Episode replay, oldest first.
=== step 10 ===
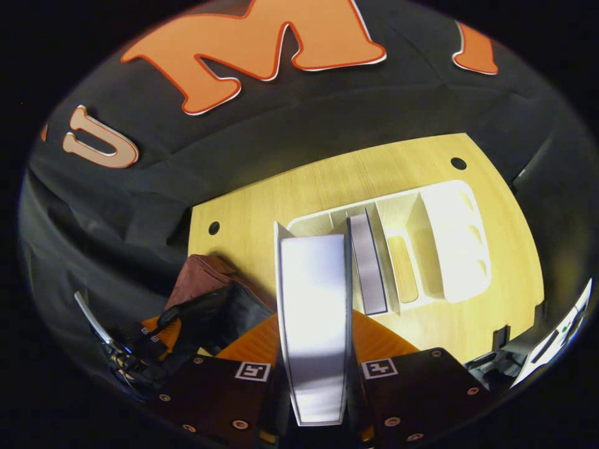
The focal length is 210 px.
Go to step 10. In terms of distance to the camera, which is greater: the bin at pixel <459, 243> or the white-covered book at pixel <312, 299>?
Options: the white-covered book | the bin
the bin
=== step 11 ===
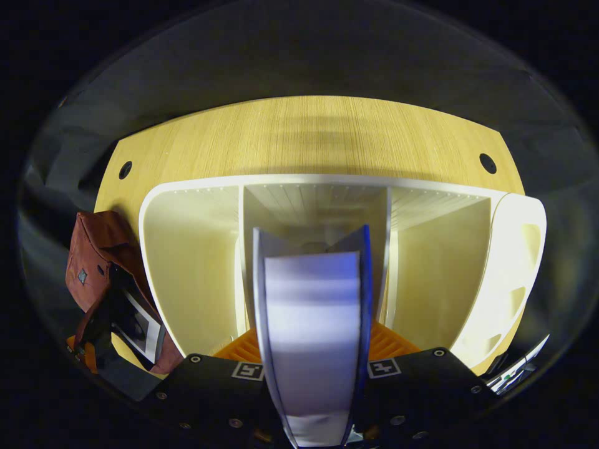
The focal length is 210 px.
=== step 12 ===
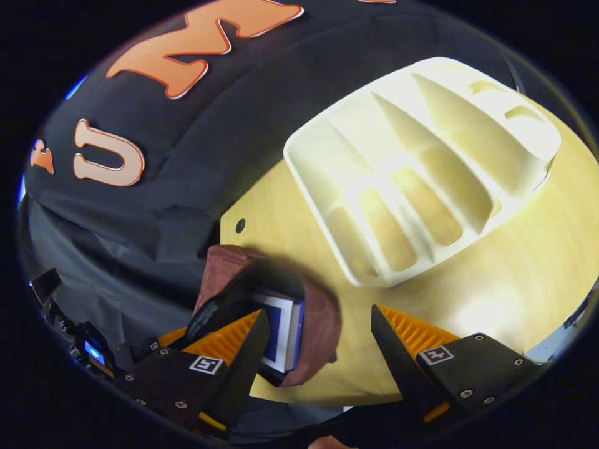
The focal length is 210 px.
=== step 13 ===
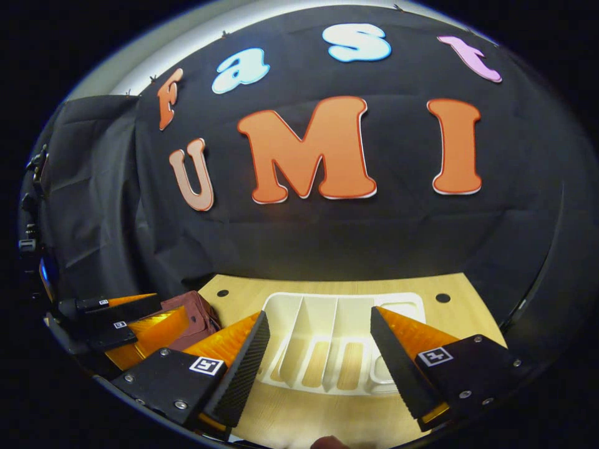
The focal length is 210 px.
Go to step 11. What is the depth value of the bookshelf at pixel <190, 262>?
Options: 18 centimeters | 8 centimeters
18 centimeters
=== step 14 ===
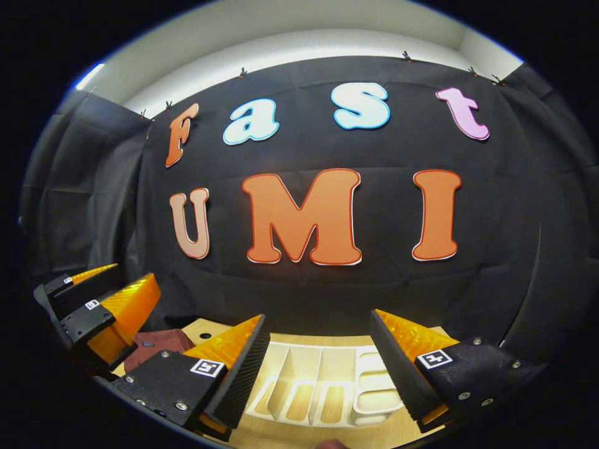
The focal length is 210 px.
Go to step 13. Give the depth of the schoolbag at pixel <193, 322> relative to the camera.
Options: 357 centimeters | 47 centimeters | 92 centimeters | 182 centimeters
47 centimeters
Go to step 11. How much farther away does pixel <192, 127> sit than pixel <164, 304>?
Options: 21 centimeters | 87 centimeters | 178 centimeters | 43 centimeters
21 centimeters
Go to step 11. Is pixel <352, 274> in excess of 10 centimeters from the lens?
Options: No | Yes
No
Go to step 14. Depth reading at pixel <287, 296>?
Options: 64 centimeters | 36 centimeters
64 centimeters
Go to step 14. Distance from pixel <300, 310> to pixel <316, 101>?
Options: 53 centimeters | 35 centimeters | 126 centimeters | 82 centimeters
82 centimeters
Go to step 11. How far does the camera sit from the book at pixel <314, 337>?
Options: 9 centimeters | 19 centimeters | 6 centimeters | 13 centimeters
6 centimeters
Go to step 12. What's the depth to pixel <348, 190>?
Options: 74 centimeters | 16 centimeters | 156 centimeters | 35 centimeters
35 centimeters
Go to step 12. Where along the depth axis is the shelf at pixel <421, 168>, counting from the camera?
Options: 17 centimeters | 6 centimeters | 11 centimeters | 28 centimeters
28 centimeters
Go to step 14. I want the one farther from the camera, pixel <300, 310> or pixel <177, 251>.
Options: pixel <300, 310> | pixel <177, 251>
pixel <177, 251>
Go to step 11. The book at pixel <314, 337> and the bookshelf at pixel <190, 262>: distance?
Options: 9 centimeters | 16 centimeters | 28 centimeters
16 centimeters
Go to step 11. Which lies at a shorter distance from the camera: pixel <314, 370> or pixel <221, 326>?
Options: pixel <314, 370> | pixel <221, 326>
pixel <314, 370>
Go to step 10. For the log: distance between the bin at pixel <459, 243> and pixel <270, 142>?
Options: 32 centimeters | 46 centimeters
46 centimeters
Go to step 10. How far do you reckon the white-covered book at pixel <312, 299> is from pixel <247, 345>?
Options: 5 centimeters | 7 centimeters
5 centimeters
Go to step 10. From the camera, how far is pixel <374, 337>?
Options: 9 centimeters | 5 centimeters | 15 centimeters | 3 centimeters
9 centimeters
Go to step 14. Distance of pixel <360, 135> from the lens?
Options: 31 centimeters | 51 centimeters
51 centimeters
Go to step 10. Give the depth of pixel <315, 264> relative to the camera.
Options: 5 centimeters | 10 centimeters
10 centimeters
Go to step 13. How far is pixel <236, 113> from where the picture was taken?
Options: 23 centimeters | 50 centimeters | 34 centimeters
50 centimeters
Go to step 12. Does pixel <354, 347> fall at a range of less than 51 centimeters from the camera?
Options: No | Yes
Yes
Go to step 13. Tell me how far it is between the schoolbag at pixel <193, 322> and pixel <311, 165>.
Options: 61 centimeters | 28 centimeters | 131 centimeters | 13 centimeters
61 centimeters
